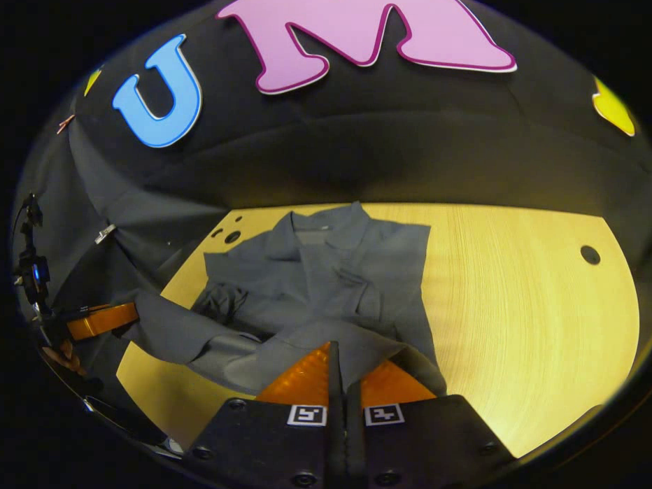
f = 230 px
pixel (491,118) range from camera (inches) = 8.1
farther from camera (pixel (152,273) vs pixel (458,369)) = pixel (152,273)
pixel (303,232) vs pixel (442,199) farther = pixel (303,232)
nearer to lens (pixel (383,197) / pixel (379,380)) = pixel (379,380)
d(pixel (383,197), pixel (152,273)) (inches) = 38.1
